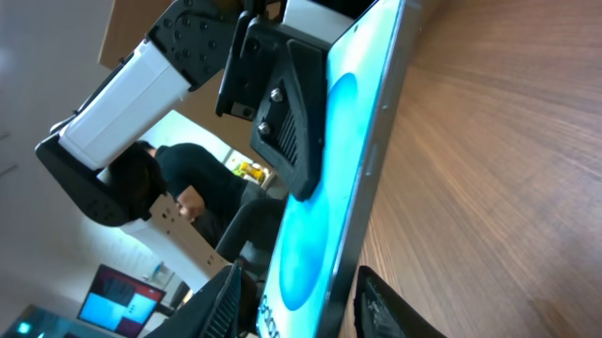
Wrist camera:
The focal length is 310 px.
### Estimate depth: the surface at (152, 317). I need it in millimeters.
It's about 1646 millimeters away.

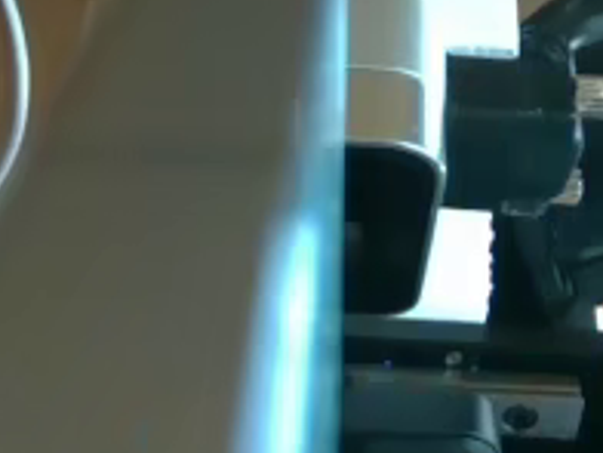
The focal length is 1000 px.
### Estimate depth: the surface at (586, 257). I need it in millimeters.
It's about 211 millimeters away.

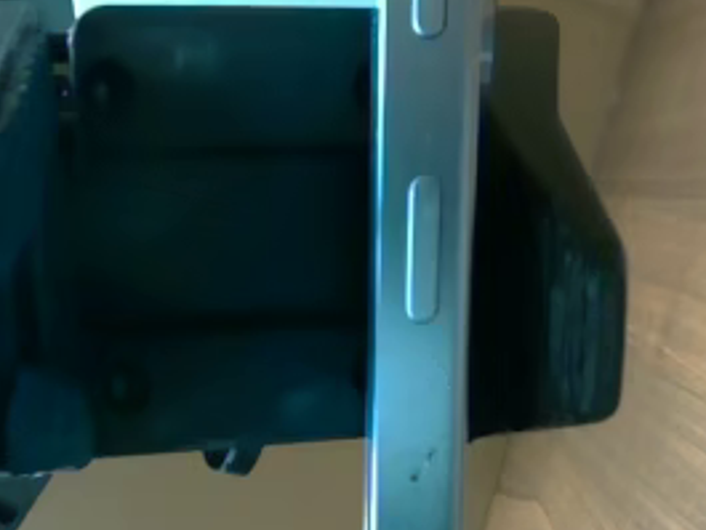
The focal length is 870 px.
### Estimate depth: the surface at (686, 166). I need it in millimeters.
It's about 615 millimeters away.

